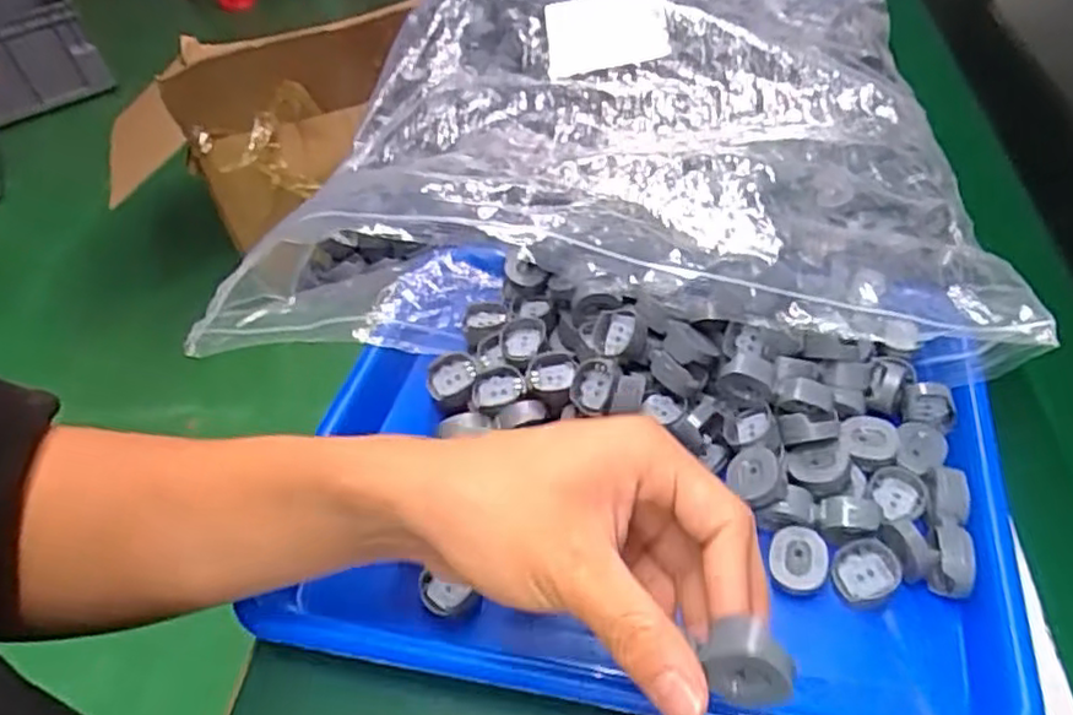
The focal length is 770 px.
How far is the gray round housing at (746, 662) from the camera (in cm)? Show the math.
Edges: (700, 662), (793, 662)
Actual size ≈ 2.8 cm
Apparent size = 793 - 700 = 93 px
Depth = focal length × actual size / apparent size = 770 × 2.8 / 93 = 23.2 cm
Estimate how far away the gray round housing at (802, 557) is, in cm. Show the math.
Edges: (799, 526), (799, 596)
Actual size ≈ 3.1 cm
Apparent size = 596 - 526 = 70 px
Depth = focal length × actual size / apparent size = 770 × 3.1 / 70 = 34.1 cm
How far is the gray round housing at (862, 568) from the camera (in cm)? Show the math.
Edges: (830, 573), (902, 573)
Actual size ≈ 3.2 cm
Apparent size = 902 - 830 = 72 px
Depth = focal length × actual size / apparent size = 770 × 3.2 / 72 = 34.2 cm
